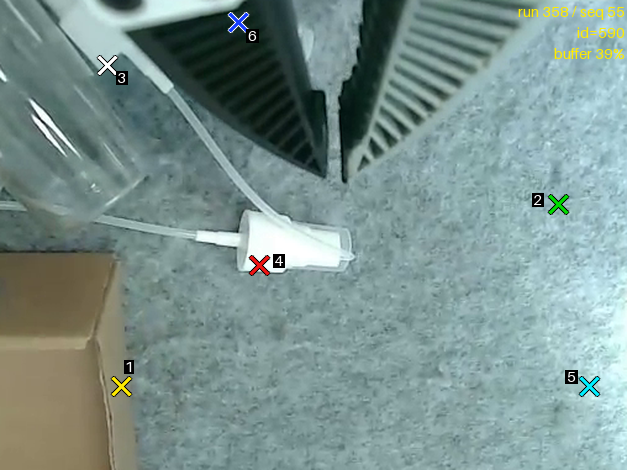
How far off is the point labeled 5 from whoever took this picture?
Around 30.0 cm.
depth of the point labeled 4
Around 20.9 cm.
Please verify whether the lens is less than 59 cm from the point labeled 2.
Yep.
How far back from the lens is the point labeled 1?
Around 21.7 cm.
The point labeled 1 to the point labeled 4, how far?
Around 7.5 cm.
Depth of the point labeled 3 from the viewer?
Around 17.8 cm.
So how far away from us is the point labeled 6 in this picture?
Around 8.4 cm.
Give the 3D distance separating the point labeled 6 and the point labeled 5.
Around 28.9 cm.
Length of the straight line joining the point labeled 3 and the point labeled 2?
Around 18.5 cm.
